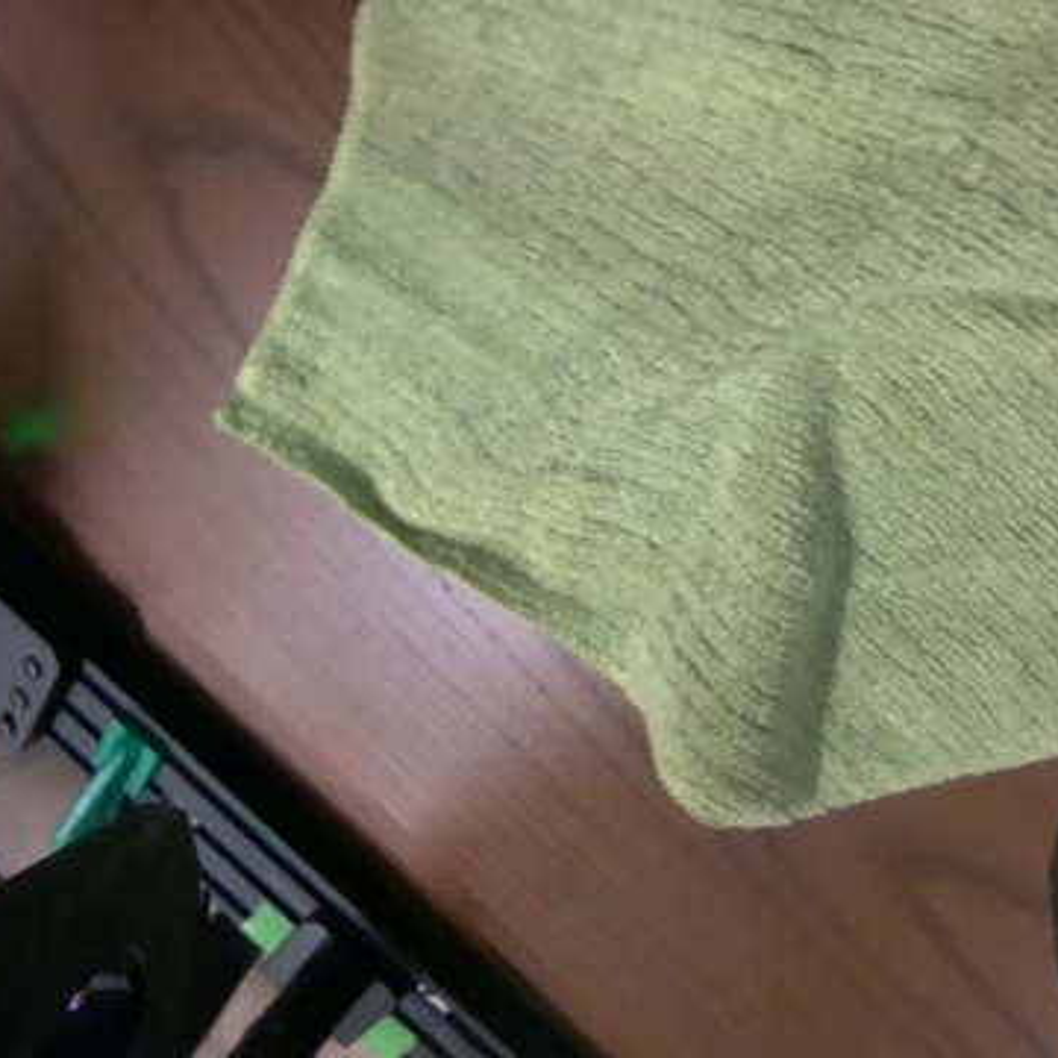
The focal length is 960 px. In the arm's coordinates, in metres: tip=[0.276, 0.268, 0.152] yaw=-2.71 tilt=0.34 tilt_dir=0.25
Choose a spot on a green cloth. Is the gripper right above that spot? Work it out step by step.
Green cloth: pixel (930, 351)
Going straight down, the gripper lands at: (826, 443)
Gap right in the picture ≈ 0.022 m
Gap up in the picture ≈ 0.025 m
Picture right, in the arm's axes = (cos(yaw), sin(yaw)) = (cos(-2.71), sin(-2.71)) = (-0.908, -0.418)
Picture up, in the arm's axes = (-sin(yaw), cos(yaw)) = (0.418, -0.908)
Move = gap right * picture right + gap up * picture up = 0.022 * (-0.908, -0.418) + 0.025 * (0.418, -0.908) = (-0.010, -0.032) m
Target = tip + move = (0.276, 0.268) + (-0.010, -0.032) = (0.266, 0.236) m
Distance to move = sqrt((-0.010)^2 + (-0.032)^2) = 0.034 m
Lined up (within 0.02 m)? 0.034 >= 0.02, so no
